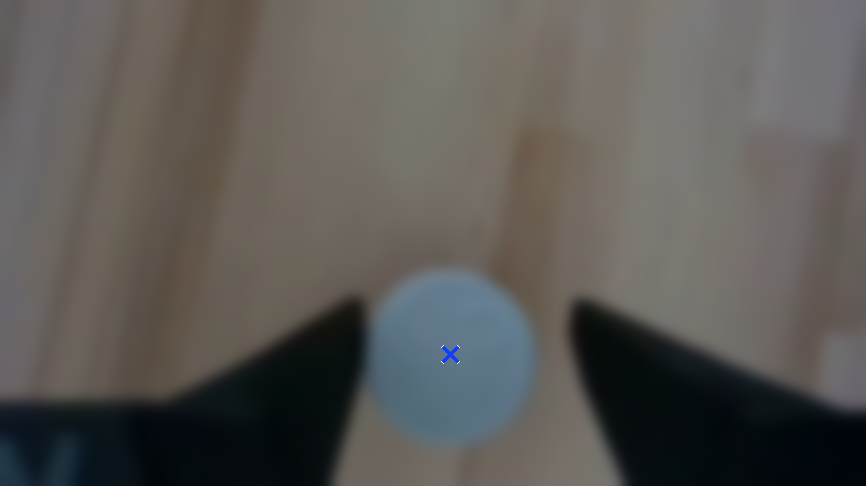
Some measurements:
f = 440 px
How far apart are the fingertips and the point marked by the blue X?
0.6 inches
